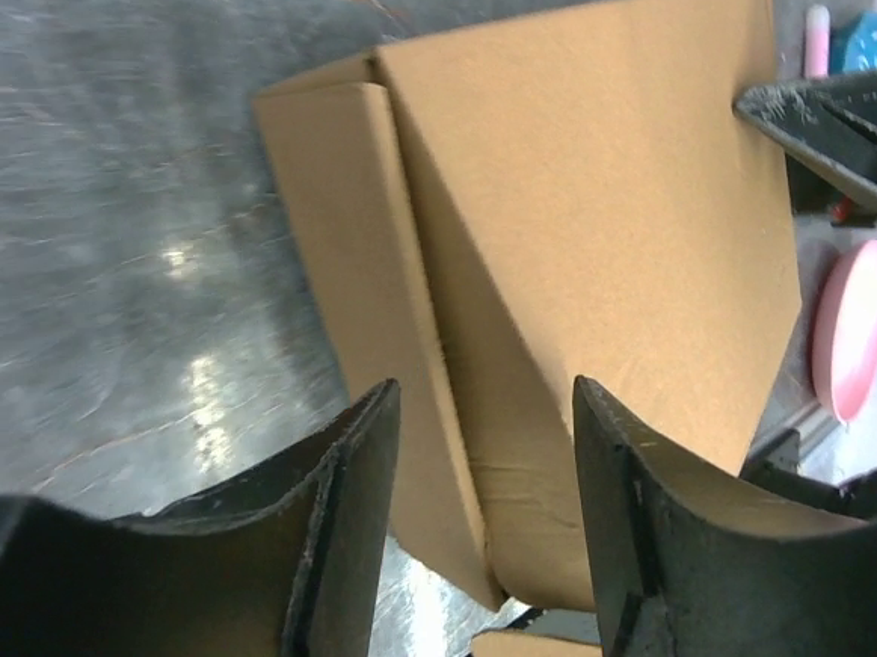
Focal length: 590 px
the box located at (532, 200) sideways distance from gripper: right 13 mm
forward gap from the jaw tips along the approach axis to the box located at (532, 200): 46 mm
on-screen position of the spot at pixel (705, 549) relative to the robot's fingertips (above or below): below
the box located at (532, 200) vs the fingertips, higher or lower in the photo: higher
